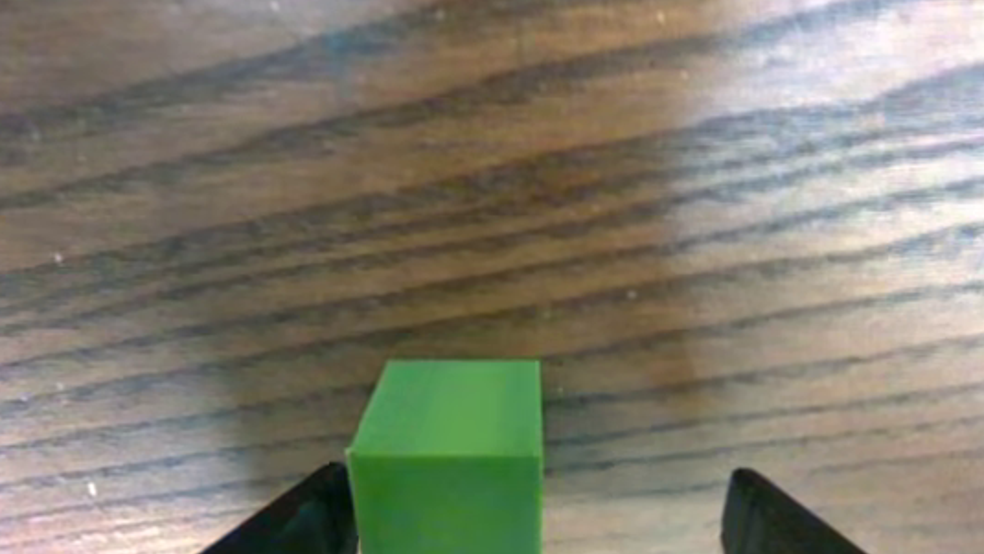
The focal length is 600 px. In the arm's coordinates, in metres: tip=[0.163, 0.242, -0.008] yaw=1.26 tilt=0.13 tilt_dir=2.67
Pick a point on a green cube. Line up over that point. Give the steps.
Green cube: at (447, 477)
Going straight down, the gripper lands at: (534, 498)
Offset right in the picture ~ -0.012 m
Offset up in the picture ~ 0.016 m
Picture right, in the arm's axes = (cos(yaw), sin(yaw)) = (cos(1.26), sin(1.26)) = (0.306, 0.952)
Picture up, in the arm's axes = (-sin(yaw), cos(yaw)) = (-0.952, 0.306)
Move = offset right * picture right + offset up * picture up = -0.012 * (0.306, 0.952) + 0.016 * (-0.952, 0.306) = (-0.019, -0.007) m
New position = tip + move = (0.163, 0.242) + (-0.019, -0.007) = (0.144, 0.235) m
Distance to move = sqrt((-0.019)**2 + (-0.007)**2) = 0.02025 m
Lined up before the move (within 0.02 m)? 0.02025 >= 0.02, so no
